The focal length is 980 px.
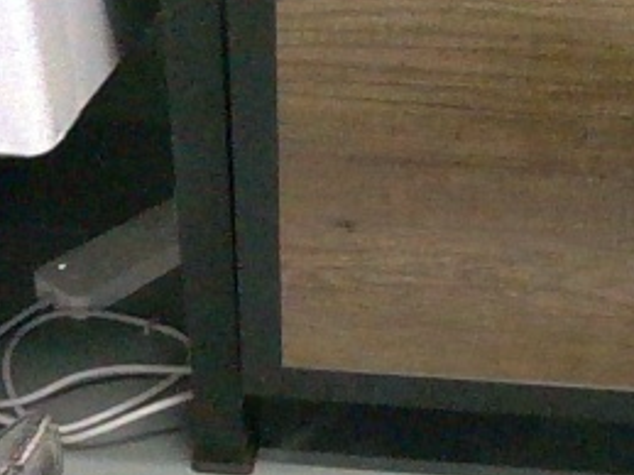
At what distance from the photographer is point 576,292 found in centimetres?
64.9

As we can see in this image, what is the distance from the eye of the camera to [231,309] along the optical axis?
707mm

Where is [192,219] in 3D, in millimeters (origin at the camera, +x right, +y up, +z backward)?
(-84, 12, -665)

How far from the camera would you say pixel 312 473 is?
30.54 inches

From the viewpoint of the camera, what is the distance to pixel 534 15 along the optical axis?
21.58 inches

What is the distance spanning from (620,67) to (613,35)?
0.81 inches

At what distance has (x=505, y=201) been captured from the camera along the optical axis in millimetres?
617

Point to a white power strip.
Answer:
(106, 275)

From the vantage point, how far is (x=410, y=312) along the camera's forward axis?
678 mm

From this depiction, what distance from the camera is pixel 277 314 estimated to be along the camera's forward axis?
698 millimetres

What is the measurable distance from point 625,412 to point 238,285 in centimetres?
29.6

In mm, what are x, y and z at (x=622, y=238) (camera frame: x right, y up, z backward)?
(197, -1, -620)

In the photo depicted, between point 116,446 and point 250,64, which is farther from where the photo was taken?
point 116,446

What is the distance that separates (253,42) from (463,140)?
5.51 inches

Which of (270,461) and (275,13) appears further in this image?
(270,461)

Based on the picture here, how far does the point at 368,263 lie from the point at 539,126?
5.92 inches

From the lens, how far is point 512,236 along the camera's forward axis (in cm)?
63.1
